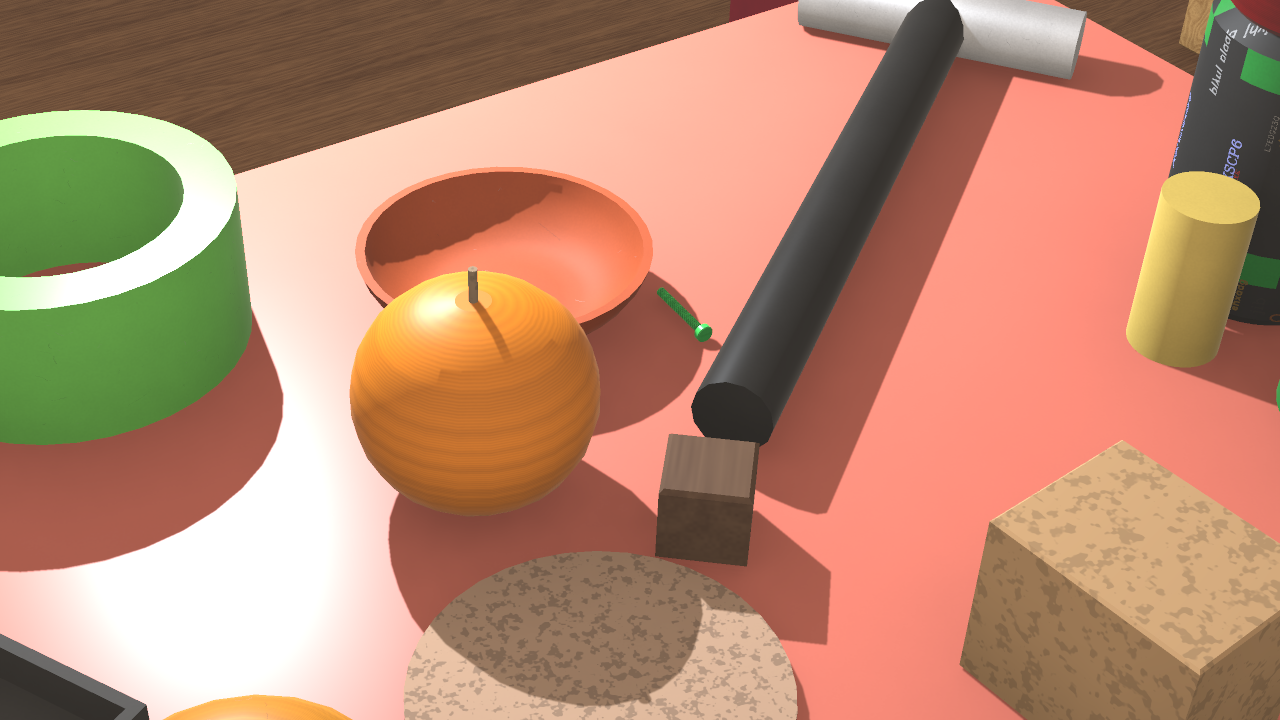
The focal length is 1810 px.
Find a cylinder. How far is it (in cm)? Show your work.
Position in the image: (1191, 268)
Endpoints: (1166, 364), (1217, 174)
Size in the image = sqrt((1217 - 1166)^2 + (364 - 174)^2) = 197 px
Physical size: about 6.0 cm
Distance = focal length * physical size / size in the image = 1810 * 6.0 / 197 = 55.1 cm
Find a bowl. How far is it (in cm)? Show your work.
Position in the image: (510, 237)
Endpoints: (363, 225), (650, 263)
Size in the image = sqrt((650 - 363)^2 + (263 - 225)^2) = 290 px
Physical size: about 9.2 cm
Distance = focal length * physical size / size in the image = 1810 * 9.2 / 290 = 57.4 cm
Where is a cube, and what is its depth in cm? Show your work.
Position in the image: (706, 499)
Endpoints: (699, 560), (712, 438)
Size in the image = sqrt((712 - 699)^2 + (560 - 438)^2) = 123 px
Physical size: about 3.3 cm
Distance = focal length * physical size / size in the image = 1810 * 3.3 / 123 = 48.6 cm
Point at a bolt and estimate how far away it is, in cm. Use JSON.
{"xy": [686, 316], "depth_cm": 57.2}
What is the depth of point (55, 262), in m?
0.587
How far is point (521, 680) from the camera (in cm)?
45.0
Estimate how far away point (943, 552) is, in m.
0.497
